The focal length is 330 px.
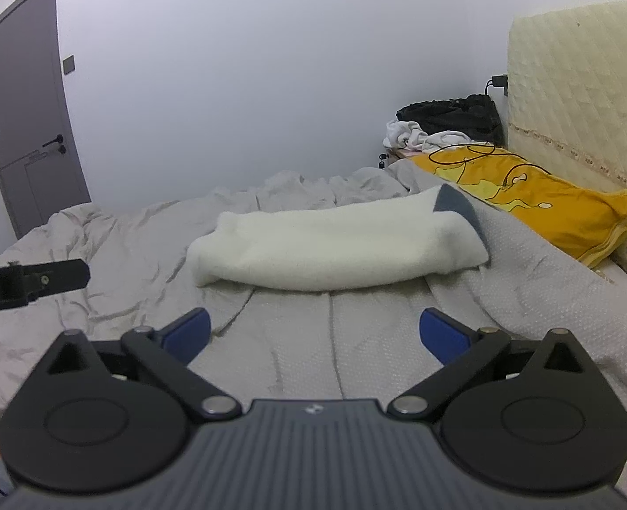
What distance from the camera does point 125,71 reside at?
1.236 metres

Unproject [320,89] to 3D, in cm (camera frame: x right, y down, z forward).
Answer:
(3.0, -72.8, 130.6)

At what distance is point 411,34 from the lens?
1.170m

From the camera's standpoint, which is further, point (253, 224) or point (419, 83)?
point (419, 83)

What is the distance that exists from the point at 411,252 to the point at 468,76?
1.277 m

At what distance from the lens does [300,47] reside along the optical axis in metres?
1.216

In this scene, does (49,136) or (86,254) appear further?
(49,136)

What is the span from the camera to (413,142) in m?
1.174

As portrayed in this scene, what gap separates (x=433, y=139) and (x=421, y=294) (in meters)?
0.866

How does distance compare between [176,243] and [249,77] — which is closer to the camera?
[176,243]

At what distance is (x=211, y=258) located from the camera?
0.545 m

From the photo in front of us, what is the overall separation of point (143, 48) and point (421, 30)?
1.311 m

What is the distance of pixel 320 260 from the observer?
51.9cm

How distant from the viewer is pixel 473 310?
0.386 metres

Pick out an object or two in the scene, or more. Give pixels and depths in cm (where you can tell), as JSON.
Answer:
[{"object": "grey door", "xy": [24, 115]}, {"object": "cream quilted headboard", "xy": [588, 92]}, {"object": "yellow pillow", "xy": [530, 198], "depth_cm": 52.9}]

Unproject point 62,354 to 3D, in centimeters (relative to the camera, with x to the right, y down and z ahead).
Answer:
(-7.0, 2.8, 6.8)

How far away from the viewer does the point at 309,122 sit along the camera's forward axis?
1378 mm

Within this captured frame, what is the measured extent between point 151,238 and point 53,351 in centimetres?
78.0
